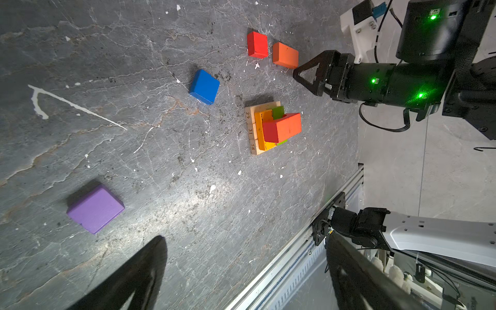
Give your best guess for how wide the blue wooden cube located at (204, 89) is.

32mm.

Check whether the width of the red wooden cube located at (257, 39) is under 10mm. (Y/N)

N.

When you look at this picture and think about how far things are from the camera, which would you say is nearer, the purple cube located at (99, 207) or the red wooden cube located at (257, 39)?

The purple cube.

